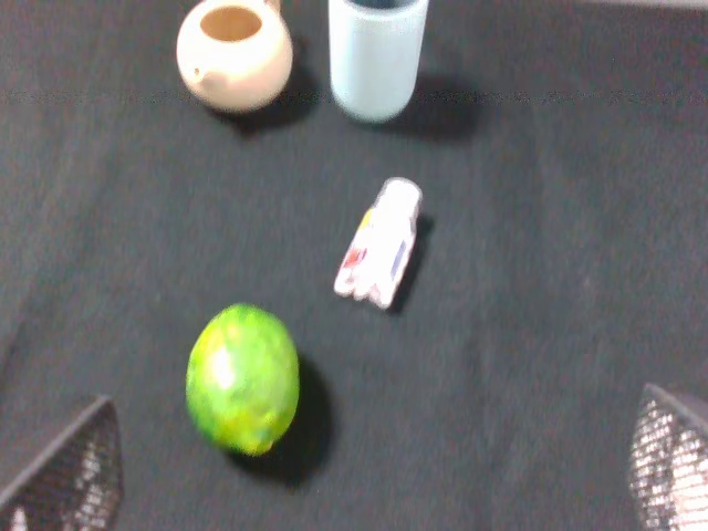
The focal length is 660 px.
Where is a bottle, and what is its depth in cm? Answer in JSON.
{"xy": [377, 257], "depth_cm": 42.6}
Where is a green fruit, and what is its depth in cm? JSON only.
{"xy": [241, 370], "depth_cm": 35.7}
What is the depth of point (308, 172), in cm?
50.4
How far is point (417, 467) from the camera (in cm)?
38.9
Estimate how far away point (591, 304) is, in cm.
44.8
